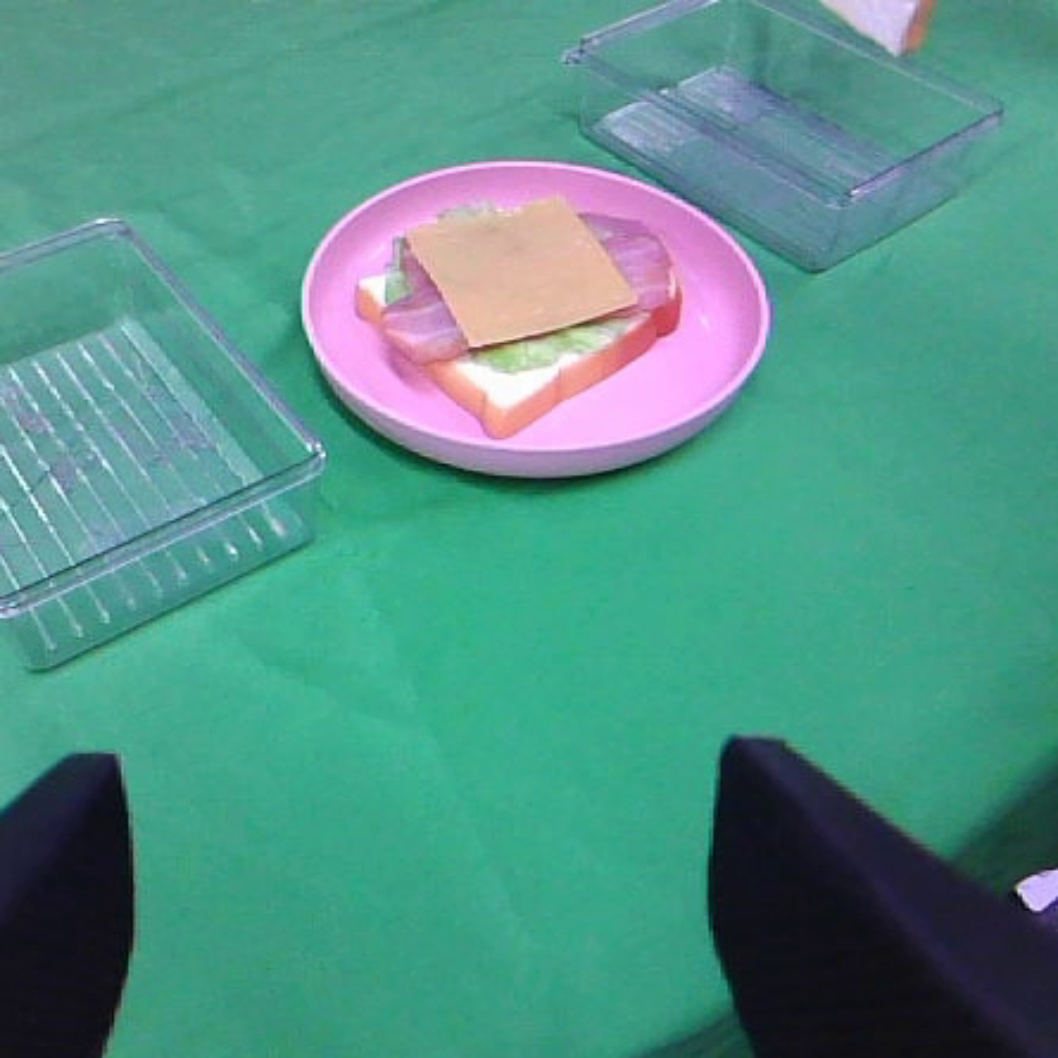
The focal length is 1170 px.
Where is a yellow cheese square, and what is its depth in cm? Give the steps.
Position in the image: (521, 272)
Edges: (440, 291), (600, 244)
Span in the image = sqrt((600 - 440)^2 + (291 - 244)^2) = 167 px
True span: about 8.1 cm
Distance from the camera = focal length * true span / span in the image = 1170 * 8.1 / 167 = 56.7 cm
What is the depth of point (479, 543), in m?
0.475
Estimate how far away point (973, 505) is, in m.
0.488
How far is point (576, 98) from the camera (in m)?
0.710
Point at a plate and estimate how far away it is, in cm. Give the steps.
Position in the image: (669, 393)
Edges: (303, 319), (769, 319)
Span in the image = 769 - 303 = 466 px
True span: about 20.8 cm
Distance from the camera = focal length * true span / span in the image = 1170 * 20.8 / 466 = 52.2 cm
